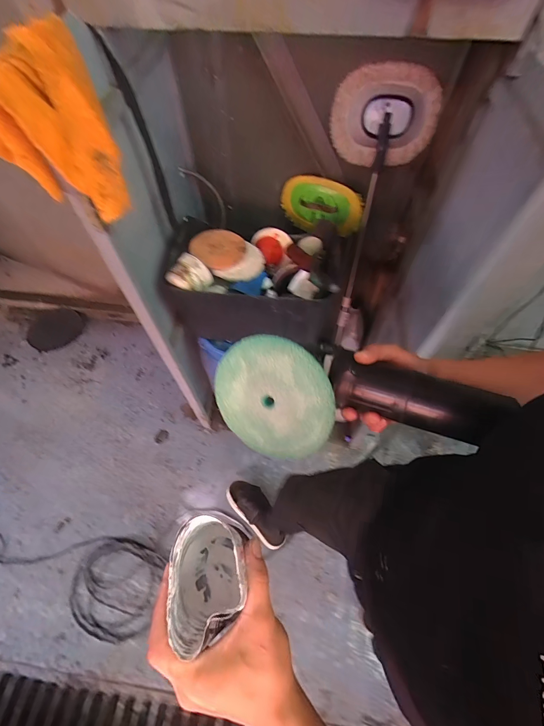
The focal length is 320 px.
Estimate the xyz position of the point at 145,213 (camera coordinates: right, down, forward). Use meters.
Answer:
(-0.291, -0.344, 0.742)

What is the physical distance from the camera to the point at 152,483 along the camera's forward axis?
125.6 centimetres

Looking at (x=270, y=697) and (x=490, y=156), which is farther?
(x=490, y=156)

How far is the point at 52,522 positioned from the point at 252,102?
1488mm

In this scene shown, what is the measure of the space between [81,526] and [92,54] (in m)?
1.336

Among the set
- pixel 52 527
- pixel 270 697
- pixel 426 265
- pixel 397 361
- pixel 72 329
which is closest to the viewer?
pixel 270 697

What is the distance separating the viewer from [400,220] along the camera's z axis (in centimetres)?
97.0

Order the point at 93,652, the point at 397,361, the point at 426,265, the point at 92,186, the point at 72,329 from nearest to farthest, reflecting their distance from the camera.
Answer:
the point at 397,361, the point at 92,186, the point at 426,265, the point at 93,652, the point at 72,329

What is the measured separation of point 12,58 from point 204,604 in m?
0.645

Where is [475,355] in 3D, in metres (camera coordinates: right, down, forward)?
(0.895, -0.032, 1.422)

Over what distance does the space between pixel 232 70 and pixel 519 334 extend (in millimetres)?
1423

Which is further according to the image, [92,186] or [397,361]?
[92,186]

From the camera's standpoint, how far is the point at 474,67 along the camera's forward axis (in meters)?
0.573

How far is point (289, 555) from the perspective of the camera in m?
1.138

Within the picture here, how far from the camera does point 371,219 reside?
0.964m

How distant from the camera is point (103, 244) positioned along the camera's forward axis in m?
0.562

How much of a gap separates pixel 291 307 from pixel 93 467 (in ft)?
3.477

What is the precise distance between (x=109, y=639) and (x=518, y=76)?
1705 mm

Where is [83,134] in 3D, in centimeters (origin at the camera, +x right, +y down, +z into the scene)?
(-25.6, -30.9, 43.8)

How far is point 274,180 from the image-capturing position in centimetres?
99.4

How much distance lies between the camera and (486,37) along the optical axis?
1.640 ft

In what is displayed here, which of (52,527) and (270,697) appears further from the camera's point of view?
(52,527)

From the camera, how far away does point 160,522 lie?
3.906 feet
